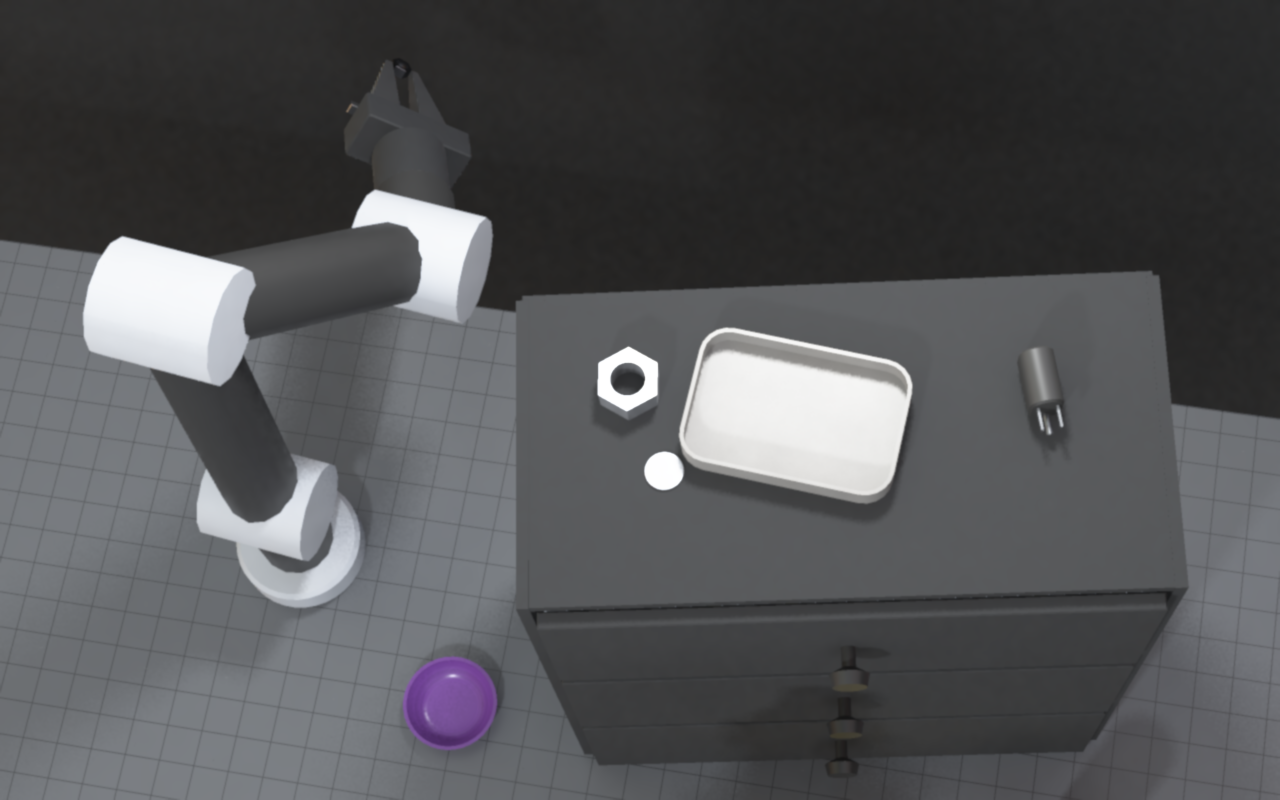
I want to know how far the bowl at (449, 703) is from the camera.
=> 203 cm.
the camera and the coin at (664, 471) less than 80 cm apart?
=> No.
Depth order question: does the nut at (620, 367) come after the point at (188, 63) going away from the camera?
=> No.
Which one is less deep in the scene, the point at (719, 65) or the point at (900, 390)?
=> The point at (900, 390).
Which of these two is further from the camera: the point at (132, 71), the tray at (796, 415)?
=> The point at (132, 71).
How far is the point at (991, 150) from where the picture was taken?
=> 221 cm.
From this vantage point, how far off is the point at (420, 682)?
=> 203 cm.
